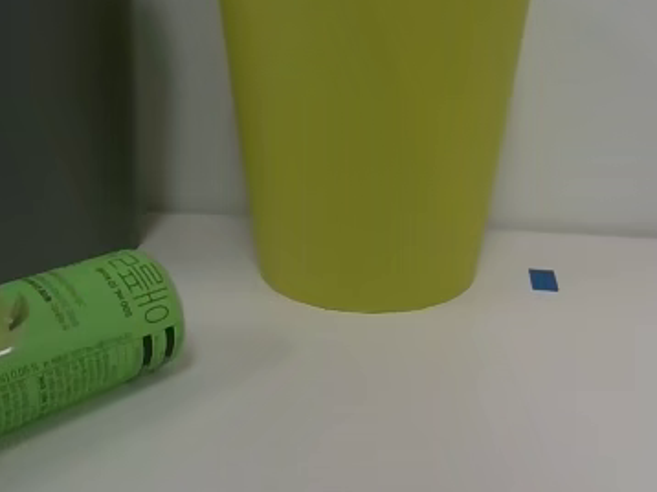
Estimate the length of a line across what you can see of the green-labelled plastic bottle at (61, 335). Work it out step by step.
Physical size ≈ 6.1 cm
Edge pixels: (42, 275), (83, 400)
Size in pixels = √((83 − 42)² + (400 − 275)²) = 132 px
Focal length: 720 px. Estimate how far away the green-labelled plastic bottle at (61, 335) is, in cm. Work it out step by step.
Depth = focal length × physical size ÷ size in pixels = 720 × 6.1 ÷ 132 = 33.3 cm
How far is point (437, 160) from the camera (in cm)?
42.1
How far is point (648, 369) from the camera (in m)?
0.418
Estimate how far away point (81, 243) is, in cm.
48.1
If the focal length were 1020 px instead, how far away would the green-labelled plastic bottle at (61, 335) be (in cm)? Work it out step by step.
Depth = focal length × physical size ÷ size in pixels = 1020 × 6.1 ÷ 132 = 47.1 cm
